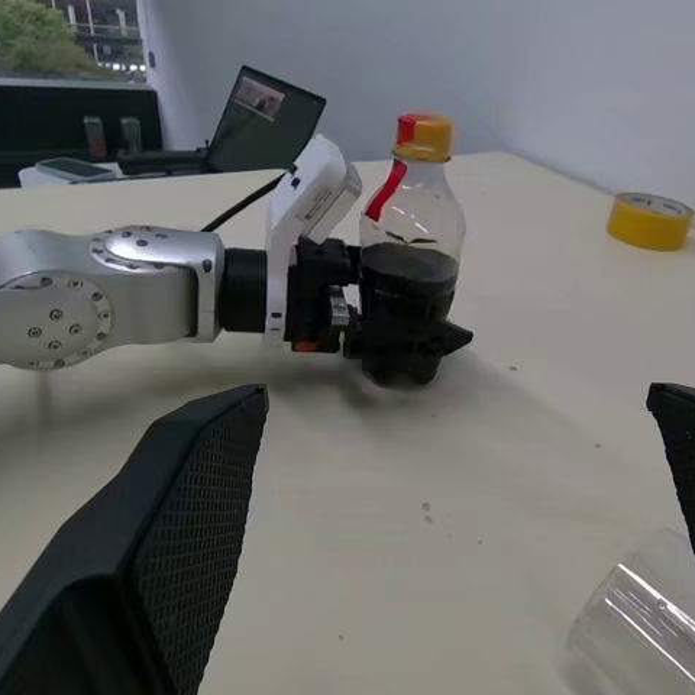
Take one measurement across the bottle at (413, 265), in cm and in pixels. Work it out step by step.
Physical size ≈ 15.3 cm
Endpoints: (413, 115), (413, 380)
Apparent size = 380 − 115 = 265 px
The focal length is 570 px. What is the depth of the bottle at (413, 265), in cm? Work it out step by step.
Depth = focal length × physical size / apparent size = 570 × 15.3 / 265 = 32.9 cm
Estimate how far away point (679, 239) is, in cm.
61.9
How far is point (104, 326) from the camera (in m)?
0.276
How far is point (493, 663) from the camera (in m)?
0.216
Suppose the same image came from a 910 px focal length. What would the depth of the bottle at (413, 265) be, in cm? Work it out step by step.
Depth = focal length × physical size / apparent size = 910 × 15.3 / 265 = 52.5 cm
